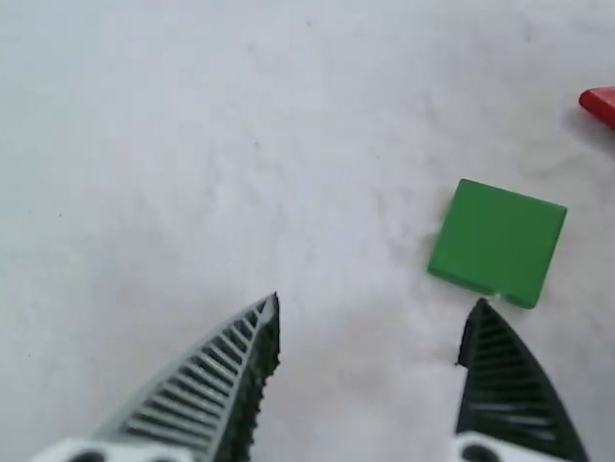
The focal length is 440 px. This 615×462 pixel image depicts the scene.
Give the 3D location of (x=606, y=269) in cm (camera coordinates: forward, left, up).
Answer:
(14.6, -9.8, -1.3)

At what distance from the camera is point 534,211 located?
0.15 metres

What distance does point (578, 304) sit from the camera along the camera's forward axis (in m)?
0.14

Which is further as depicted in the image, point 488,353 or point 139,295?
point 139,295

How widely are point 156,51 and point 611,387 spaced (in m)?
0.24

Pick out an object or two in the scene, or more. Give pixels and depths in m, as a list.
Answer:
- green square (498, 242): 0.148 m

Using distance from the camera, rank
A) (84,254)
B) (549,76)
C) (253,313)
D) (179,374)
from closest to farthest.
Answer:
(179,374) < (253,313) < (549,76) < (84,254)

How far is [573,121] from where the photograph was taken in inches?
6.46

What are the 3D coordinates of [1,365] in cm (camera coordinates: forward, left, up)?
(19.6, 13.6, -6.0)

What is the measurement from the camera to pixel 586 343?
14.1 centimetres

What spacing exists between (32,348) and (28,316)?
0.01 meters

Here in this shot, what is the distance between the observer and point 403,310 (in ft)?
0.52

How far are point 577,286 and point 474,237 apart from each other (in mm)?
36

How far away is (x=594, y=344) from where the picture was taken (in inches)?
5.53

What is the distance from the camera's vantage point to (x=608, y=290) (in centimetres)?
14.4

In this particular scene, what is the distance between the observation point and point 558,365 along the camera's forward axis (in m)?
0.14

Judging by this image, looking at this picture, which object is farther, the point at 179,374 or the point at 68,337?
the point at 68,337

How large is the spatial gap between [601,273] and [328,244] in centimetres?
9.2
